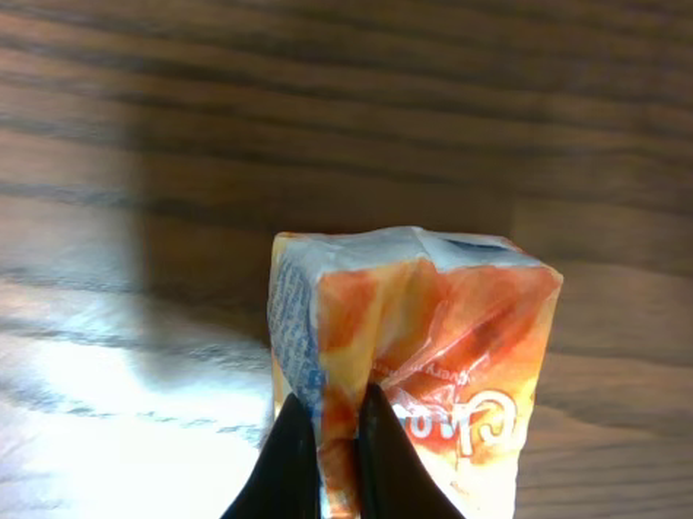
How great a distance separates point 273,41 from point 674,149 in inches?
3.85

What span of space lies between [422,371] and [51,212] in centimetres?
7.7

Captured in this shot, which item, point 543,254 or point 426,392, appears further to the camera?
point 543,254

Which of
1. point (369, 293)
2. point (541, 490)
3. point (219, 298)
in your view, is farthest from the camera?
point (541, 490)

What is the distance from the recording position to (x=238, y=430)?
0.110 m

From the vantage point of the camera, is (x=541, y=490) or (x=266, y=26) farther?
(x=541, y=490)

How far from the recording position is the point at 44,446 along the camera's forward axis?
0.329ft

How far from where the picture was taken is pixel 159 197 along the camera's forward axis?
3.63 inches

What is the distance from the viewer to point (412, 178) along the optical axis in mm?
103

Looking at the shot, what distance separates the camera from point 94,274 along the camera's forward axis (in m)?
0.093

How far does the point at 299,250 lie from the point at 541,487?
0.342ft

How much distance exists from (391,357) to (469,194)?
0.043 meters

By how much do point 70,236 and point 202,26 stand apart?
48mm

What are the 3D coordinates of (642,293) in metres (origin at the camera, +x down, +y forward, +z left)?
(0.009, 0.126, -0.077)

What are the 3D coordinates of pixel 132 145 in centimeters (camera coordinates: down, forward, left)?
(-2.2, 8.9, 4.1)

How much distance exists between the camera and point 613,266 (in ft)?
0.399

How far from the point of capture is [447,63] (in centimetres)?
9.8

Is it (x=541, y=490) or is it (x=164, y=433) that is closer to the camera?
(x=164, y=433)

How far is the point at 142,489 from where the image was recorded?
0.108 m

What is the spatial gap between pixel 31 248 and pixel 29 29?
0.040 meters

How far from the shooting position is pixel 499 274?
0.296ft

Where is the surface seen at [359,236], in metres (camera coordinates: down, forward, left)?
(-0.005, 0.100, -0.003)

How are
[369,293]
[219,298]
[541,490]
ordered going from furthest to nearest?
[541,490] > [219,298] > [369,293]
